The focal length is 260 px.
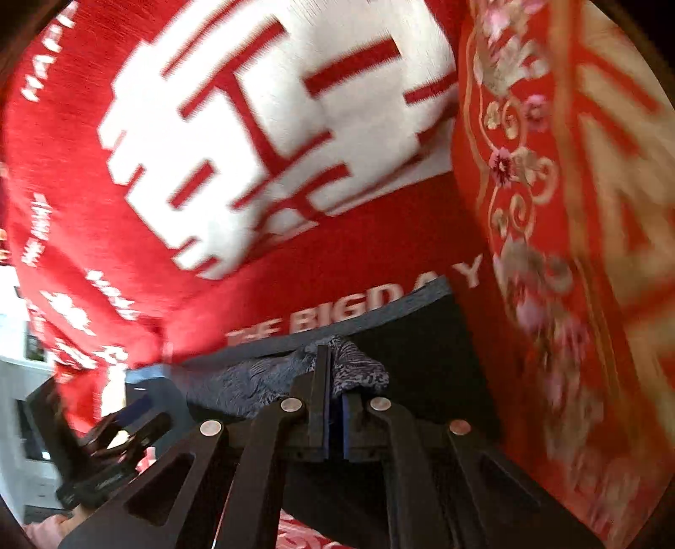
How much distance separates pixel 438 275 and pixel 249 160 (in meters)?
0.190

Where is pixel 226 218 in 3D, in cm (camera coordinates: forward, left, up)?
(24.0, 10.5, 7.0)

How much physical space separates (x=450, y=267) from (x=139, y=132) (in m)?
0.310

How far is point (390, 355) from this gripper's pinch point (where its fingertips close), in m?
0.079

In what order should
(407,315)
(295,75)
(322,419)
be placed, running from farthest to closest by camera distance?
1. (407,315)
2. (295,75)
3. (322,419)

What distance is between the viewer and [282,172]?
0.676ft

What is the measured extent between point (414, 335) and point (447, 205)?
0.439 ft

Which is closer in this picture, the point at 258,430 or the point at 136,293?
the point at 258,430

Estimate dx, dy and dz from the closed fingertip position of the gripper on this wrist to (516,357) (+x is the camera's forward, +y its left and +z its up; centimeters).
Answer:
(2.1, -13.4, -1.4)

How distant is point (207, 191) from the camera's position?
21.1cm

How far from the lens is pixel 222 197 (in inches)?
8.60

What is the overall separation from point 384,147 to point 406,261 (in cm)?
10.7

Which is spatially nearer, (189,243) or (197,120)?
(197,120)

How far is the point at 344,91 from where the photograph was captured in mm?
149

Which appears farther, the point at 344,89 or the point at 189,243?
the point at 189,243

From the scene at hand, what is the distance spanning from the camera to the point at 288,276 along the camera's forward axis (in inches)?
12.25

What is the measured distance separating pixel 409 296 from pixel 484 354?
0.079m

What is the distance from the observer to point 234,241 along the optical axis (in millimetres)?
273

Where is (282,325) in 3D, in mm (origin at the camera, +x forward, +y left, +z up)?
(291, 55, -43)

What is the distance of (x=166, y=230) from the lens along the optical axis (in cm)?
24.7

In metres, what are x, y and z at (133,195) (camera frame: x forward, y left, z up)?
(0.206, 0.213, 0.099)

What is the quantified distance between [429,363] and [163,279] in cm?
35.3

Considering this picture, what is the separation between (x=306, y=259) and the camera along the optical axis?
303 millimetres

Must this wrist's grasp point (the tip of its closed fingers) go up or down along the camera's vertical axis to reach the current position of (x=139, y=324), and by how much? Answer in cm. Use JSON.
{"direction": "down", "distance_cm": 4.6}

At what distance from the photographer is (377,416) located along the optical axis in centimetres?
7.4

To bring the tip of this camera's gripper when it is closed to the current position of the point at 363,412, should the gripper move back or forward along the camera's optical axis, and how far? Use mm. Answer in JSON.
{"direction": "back", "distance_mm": 51}

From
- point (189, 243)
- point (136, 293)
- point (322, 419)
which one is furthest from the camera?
point (136, 293)
